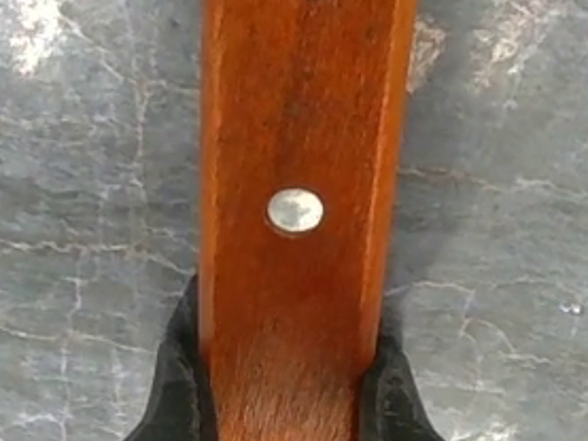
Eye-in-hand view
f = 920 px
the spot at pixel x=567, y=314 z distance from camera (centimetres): 14
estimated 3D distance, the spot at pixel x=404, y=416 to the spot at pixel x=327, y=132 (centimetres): 3
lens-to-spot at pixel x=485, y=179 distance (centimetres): 13
